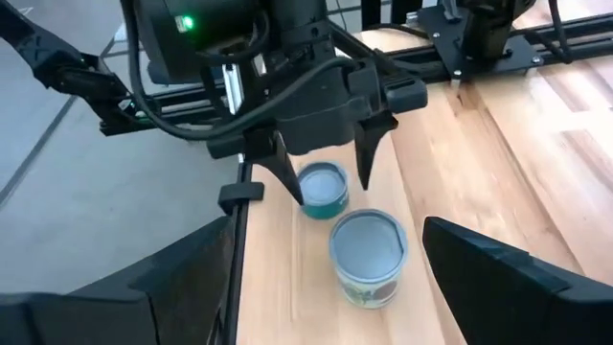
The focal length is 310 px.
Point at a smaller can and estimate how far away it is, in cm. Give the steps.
Position in the image: (323, 188)
Opposite edges: (320, 162), (327, 219)
Size in pixels = √((327 - 320)² + (219 - 162)²) = 57 px
Actual size ≈ 6.9 cm
Distance = focal length × actual size / size in pixels = 310 × 6.9 / 57 = 37.5 cm
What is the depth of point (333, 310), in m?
0.31
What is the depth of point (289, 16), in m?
0.20
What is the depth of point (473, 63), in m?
0.45
